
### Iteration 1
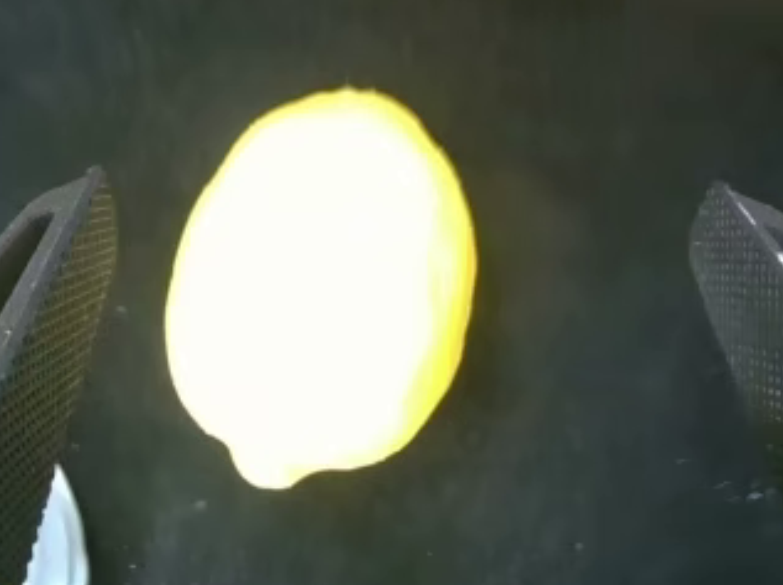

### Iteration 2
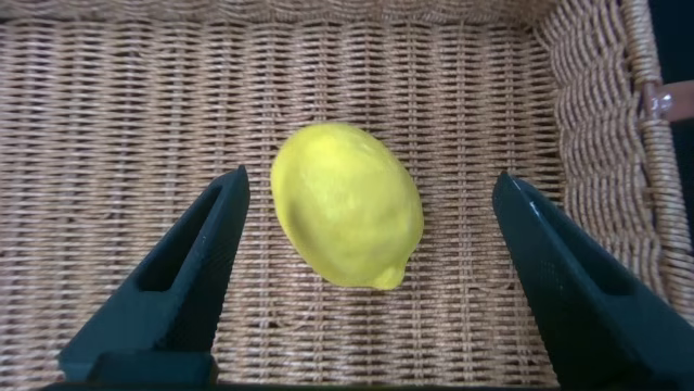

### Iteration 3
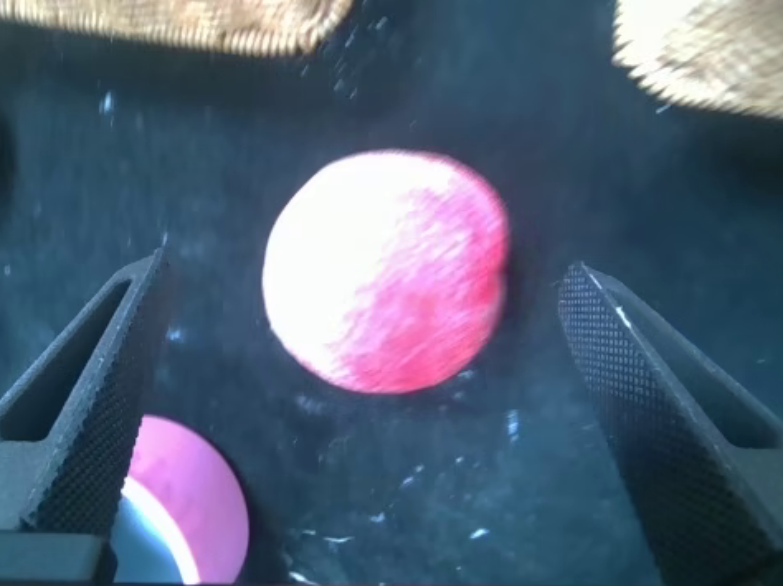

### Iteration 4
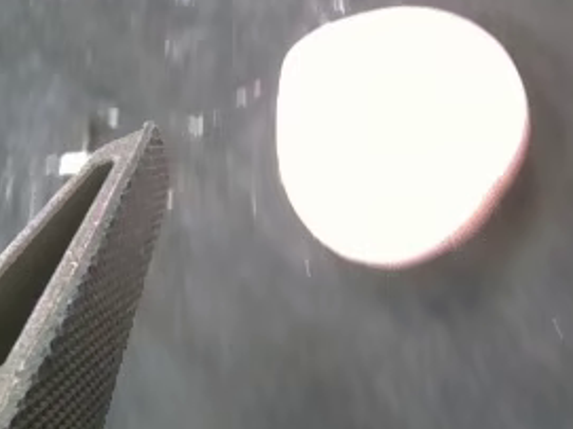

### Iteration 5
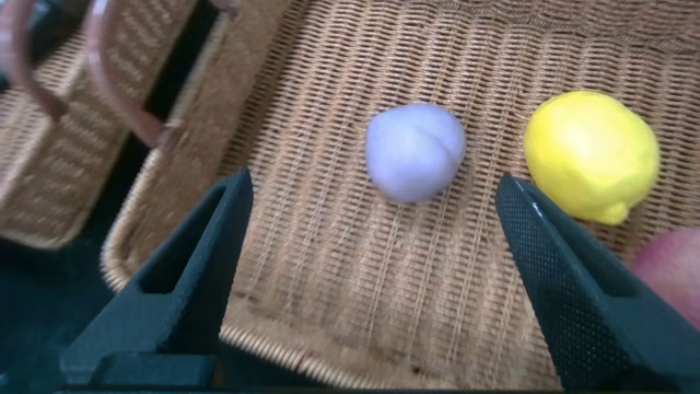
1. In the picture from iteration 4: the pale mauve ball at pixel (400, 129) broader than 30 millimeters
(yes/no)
yes
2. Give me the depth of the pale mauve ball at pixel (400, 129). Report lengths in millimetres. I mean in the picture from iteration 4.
Somewhere near 173 millimeters.
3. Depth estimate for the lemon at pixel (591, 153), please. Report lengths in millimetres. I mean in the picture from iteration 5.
Looks like 195 millimeters.
